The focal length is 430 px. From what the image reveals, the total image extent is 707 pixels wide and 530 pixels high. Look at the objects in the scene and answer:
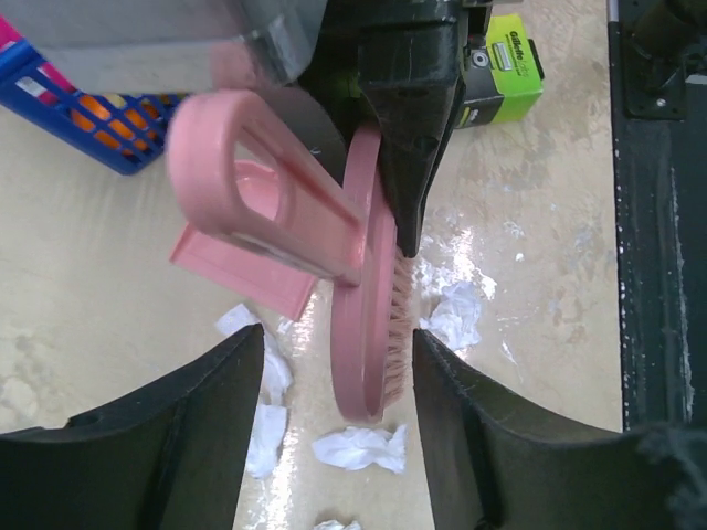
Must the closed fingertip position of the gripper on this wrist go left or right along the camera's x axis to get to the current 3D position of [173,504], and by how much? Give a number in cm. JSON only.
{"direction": "left", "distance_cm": 2.5}

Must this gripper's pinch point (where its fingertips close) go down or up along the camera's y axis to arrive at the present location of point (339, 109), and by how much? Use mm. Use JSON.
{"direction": "up", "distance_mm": 73}

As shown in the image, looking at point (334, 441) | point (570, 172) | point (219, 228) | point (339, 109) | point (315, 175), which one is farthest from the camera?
point (570, 172)

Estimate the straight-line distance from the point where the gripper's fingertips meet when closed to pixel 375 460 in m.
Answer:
0.287

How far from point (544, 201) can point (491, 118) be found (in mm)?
108

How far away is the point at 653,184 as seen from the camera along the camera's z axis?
0.477 metres

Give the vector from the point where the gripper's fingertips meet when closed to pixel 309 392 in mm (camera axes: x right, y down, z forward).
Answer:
(-41, 96, 270)

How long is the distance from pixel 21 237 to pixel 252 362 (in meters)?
0.440

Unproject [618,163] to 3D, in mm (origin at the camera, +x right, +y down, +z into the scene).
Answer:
(292, -118, 483)

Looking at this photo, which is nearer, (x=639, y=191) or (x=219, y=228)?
(x=219, y=228)

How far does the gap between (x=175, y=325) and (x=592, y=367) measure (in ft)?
1.389

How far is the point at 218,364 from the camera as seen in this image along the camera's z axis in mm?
105

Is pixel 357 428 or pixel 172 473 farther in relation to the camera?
pixel 357 428

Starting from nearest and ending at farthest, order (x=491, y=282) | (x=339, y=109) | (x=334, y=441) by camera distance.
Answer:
(x=339, y=109) → (x=334, y=441) → (x=491, y=282)

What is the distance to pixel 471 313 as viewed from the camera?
424mm

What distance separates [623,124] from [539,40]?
14.2 cm

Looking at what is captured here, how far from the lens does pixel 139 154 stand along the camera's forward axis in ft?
1.403

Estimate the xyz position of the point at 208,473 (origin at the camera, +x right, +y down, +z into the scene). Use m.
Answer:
(-0.033, 0.045, 0.093)

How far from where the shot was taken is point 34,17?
56 mm

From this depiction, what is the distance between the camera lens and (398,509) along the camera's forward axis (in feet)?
1.311

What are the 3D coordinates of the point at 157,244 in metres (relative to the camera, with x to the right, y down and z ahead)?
(-0.209, -0.025, 0.440)

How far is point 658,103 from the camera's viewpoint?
0.490 meters

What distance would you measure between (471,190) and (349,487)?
1.070 ft

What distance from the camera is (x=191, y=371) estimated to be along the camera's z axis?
101mm

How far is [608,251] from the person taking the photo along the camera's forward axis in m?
0.464

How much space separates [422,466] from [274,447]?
141mm
